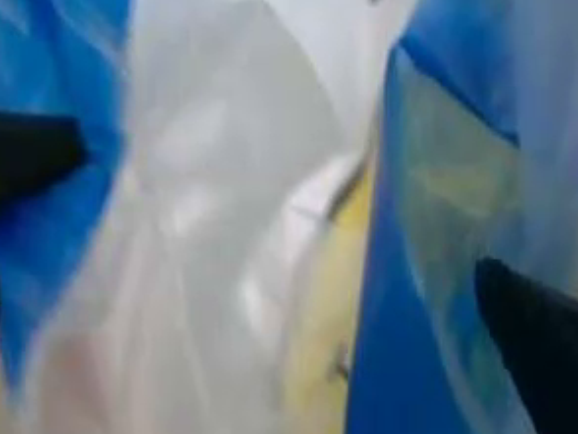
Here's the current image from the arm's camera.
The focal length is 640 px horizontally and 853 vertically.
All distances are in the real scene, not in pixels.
Distance from pixel (32,289) to pixel (502,295)?
=> Close to 4.1 inches.
How far is pixel (502,295) from me, looking through this camera?
=> 5.1 inches.
Please tell me the depth of pixel (56,18) as seen from the camera.
=> I'd estimate 5.4 inches.
